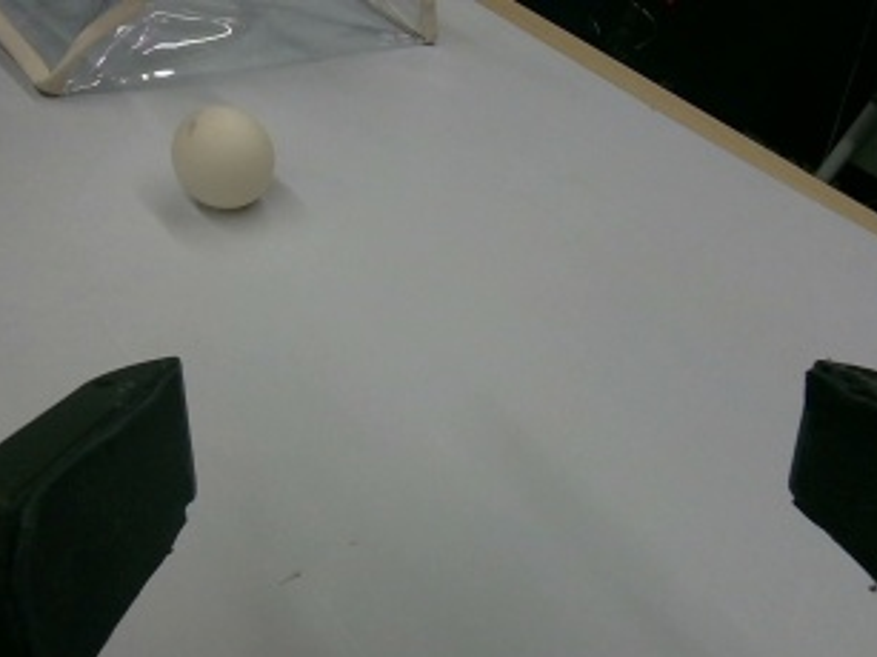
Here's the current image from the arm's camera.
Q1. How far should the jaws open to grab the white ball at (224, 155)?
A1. Approximately 0.037m

